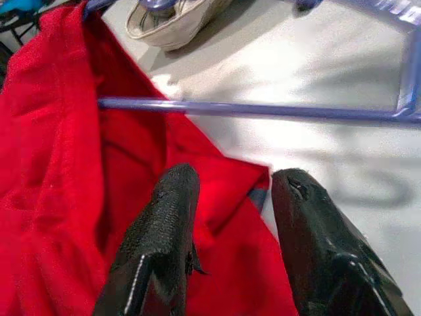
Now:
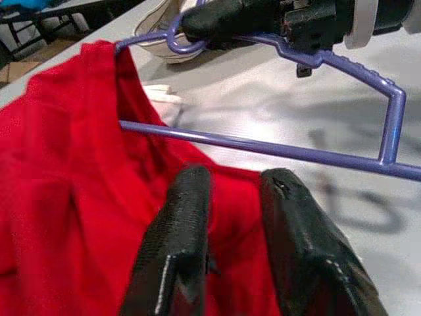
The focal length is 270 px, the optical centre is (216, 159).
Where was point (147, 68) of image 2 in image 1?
[145, 60]
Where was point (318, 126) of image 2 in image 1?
[321, 100]
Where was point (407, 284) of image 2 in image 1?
[417, 258]
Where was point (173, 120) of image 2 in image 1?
hidden
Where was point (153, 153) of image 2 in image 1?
[158, 153]
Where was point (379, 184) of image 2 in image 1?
[386, 157]
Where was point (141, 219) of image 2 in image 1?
hidden
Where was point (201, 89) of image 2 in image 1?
[201, 75]
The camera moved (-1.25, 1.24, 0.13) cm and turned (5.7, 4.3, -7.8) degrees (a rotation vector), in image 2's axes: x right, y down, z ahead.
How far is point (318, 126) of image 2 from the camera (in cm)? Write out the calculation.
Same point in image 1: (321, 100)
Lens distortion: small
With the camera's turn undone = (321, 100) rotated by (-5.7, -4.3, 7.8) degrees = (302, 141)
Parallax in x = 302 − 318 = -16 px
Pixels from centre = 302 − 216 = 86 px
Depth = (focal length × move right − pixels from centre × move ahead) / parallax = (270 × (-1.25) − 86 × 0.13) / (-16) = (-337.5 − 11.18) / (-16) = -348.68 / (-16) = 21.8 cm
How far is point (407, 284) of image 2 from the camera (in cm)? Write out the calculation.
Same point in image 1: (417, 258)
Lens distortion: small
With the camera's turn undone = (417, 258) rotated by (-5.7, -4.3, 7.8) degrees = (379, 309)
Parallax in x = 379 − 407 = -28 px
Pixels from centre = 379 − 216 = 163 px
Depth = (focal length × move right − pixels from centre × move ahead) / parallax = (270 × (-1.25) − 163 × 0.13) / (-28) = (-337.5 − 21.19) / (-28) = -358.69 / (-28) = 12.8 cm
